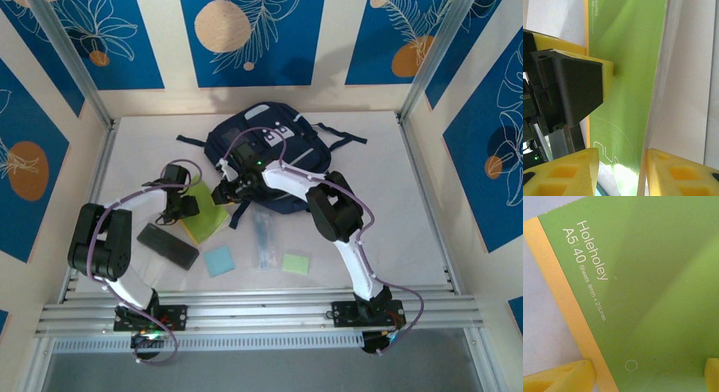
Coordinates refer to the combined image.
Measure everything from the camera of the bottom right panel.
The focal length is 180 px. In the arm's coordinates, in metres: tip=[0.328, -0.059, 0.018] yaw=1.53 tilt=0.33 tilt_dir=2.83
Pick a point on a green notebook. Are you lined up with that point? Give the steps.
Green notebook: at (681, 283)
Where the gripper would land: (647, 367)
Error right in the image ≈ 0.016 m
Error up in the image ≈ 0.044 m
Image right, in the arm's axes = (cos(yaw), sin(yaw)) = (cos(1.53), sin(1.53)) = (0.041, 0.999)
Image up, in the arm's axes = (-sin(yaw), cos(yaw)) = (-0.999, 0.041)
Move = error right × image right + error up × image up = 0.016 × (0.041, 0.999) + 0.044 × (-0.999, 0.041) = (-0.043, 0.018) m
Goal = tip + move = (0.328, -0.059) + (-0.043, 0.018) = (0.285, -0.041) m
Distance to move = √((-0.043)² + 0.018²) = 0.047 m
Lined up (within 0.02 m)? 0.047 ≥ 0.02, so no
